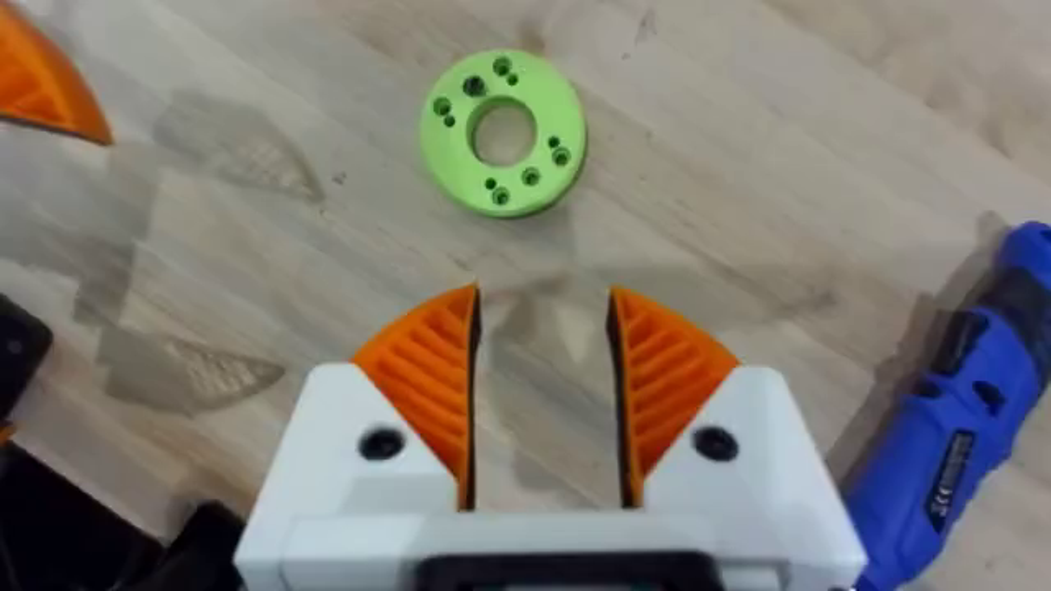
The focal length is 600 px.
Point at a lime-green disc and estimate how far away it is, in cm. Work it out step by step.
Pixel: (504, 76)
Opposite edges: (503, 50), (503, 215)
Apparent size = 215 − 50 = 165 px
Real size ≈ 8.8 cm
Distance = focal length × real size / apparent size = 600 × 8.8 / 165 = 32.0 cm
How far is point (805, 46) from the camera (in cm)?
33.1
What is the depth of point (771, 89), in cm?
33.2
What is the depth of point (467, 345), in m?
0.170
